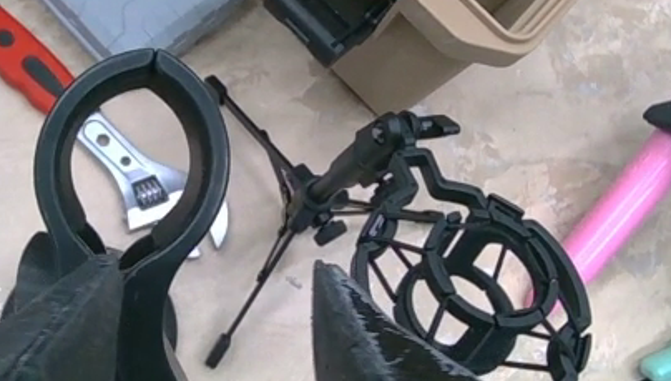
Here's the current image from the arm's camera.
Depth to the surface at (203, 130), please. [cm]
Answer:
16.5 cm
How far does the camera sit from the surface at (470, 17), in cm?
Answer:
38.6 cm
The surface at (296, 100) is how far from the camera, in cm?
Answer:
53.2 cm
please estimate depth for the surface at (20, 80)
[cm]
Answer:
45.3 cm
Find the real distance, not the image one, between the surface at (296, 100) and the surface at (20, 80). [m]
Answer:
0.196 m
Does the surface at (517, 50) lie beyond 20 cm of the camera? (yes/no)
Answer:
yes
